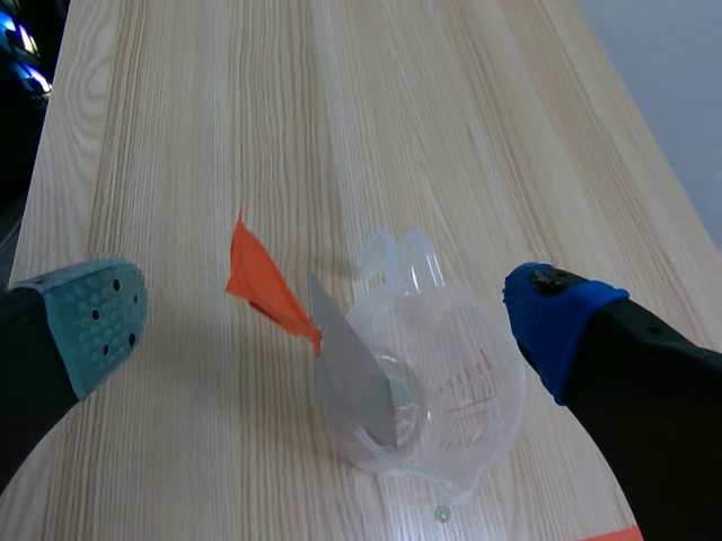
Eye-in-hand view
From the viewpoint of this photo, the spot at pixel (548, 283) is 4 inches away.
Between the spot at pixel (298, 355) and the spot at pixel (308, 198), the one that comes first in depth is the spot at pixel (298, 355).
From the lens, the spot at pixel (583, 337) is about 3 inches away.
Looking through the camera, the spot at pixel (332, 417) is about 10 inches away.
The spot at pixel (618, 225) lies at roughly 17 inches from the camera.
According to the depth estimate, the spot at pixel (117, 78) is 13 inches from the camera.
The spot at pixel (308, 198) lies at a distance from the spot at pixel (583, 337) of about 11 inches.
